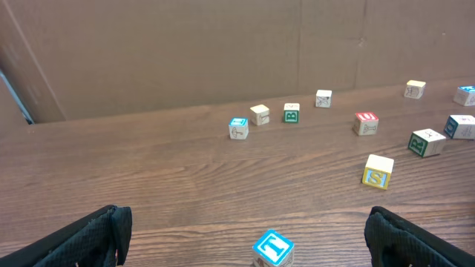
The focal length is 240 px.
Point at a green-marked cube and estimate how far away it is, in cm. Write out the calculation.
Position in the image: (291, 107)
Endpoints: (291, 103), (291, 122)
Span in pixels = 122 - 103 = 19 px
True span ~ 4.0 cm
Distance from the camera = focal length * true span / span in pixels = 240 * 4.0 / 19 = 50.5 cm
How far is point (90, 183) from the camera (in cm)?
39.5
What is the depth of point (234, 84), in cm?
62.1
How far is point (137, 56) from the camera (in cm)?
59.5
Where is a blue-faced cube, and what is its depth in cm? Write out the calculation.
Position in the image: (272, 248)
Endpoints: (253, 248), (293, 248)
Span in pixels = 293 - 253 = 40 px
True span ~ 3.8 cm
Distance from the camera = focal length * true span / span in pixels = 240 * 3.8 / 40 = 22.8 cm
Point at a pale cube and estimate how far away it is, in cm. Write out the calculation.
Position in the image: (365, 125)
Endpoints: (365, 112), (365, 134)
Span in pixels = 134 - 112 = 22 px
True span ~ 4.0 cm
Distance from the camera = focal length * true span / span in pixels = 240 * 4.0 / 22 = 43.6 cm
